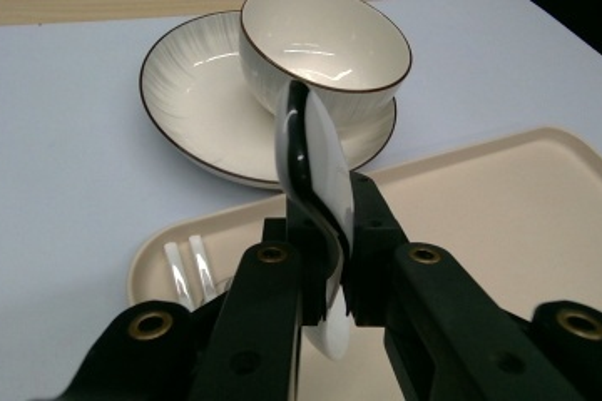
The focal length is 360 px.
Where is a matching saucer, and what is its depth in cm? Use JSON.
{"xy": [208, 114], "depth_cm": 26.6}
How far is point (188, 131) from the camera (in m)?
0.250
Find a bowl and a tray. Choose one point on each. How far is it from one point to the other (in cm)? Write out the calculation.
Bowl: at (328, 44), depth ≈ 28.0 cm
Tray: at (520, 201), depth ≈ 28.2 cm
Offset in the image plane ≈ 19.3 cm
Depth offset = 28.2 − 28.0 = 0.2 cm
Total distance = √(offset in the image plane² + depth offset²) = √(19.3² + 0.2²) = 19.3 cm
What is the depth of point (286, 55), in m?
0.275
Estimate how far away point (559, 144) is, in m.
0.327
